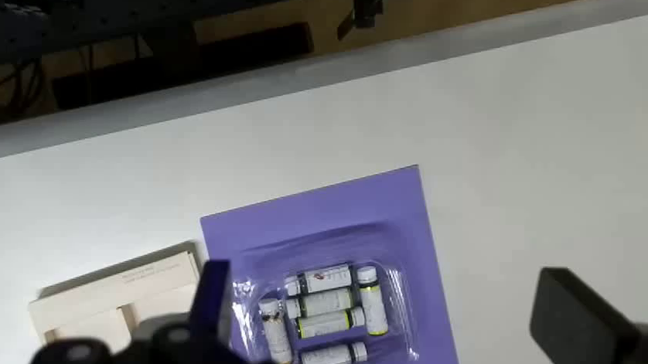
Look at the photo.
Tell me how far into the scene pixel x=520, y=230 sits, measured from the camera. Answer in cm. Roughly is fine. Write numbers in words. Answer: Seventy centimetres
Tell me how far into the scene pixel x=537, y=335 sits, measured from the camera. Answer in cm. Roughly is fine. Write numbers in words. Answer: Sixteen centimetres
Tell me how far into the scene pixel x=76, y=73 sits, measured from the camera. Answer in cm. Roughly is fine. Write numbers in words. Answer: One hundred thirty-two centimetres
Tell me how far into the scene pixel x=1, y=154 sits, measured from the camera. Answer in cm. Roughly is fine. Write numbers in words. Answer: Sixty centimetres
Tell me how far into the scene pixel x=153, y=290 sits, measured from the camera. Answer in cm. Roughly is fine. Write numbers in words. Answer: Sixty centimetres
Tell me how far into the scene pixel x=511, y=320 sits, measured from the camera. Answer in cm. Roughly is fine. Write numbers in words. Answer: Seventy-one centimetres
